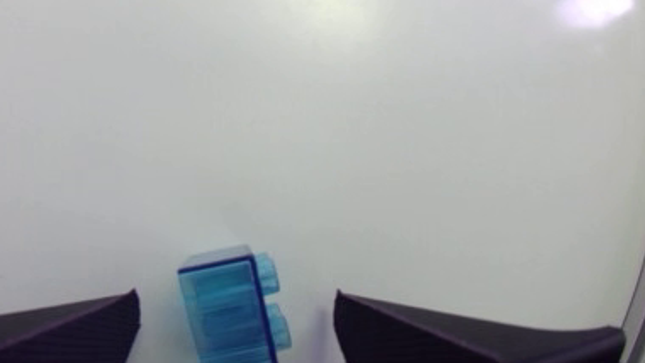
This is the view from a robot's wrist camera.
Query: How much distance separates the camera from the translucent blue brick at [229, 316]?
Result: 0.093 meters.
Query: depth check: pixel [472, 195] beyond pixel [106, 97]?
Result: Yes.
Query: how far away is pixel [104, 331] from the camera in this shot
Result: 0.074 meters.
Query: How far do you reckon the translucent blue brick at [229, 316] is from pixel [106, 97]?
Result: 0.082 meters.
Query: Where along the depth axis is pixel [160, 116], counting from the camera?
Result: 0.115 meters.
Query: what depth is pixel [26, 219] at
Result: 0.101 meters.
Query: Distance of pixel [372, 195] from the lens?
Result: 0.129 meters.
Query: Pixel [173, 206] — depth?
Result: 0.114 meters.
